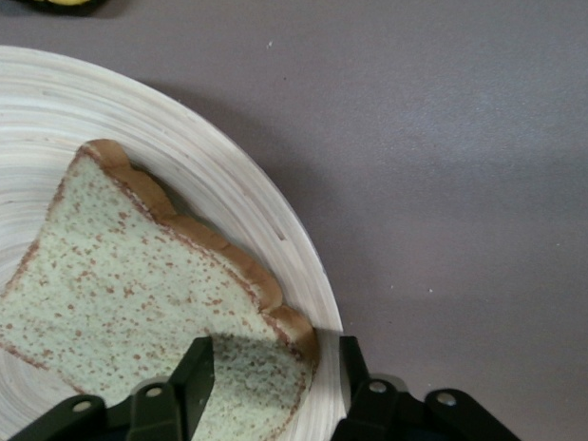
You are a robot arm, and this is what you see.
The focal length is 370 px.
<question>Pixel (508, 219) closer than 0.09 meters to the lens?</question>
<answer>no</answer>
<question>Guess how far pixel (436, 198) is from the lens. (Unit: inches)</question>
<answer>7.4 inches</answer>
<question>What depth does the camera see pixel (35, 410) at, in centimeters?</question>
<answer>20.3 centimeters</answer>
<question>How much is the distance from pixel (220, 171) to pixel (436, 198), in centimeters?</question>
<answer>11.0 centimeters</answer>
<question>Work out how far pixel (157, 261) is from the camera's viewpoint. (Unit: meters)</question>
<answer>0.157 meters</answer>
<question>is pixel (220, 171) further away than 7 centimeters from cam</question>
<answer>yes</answer>
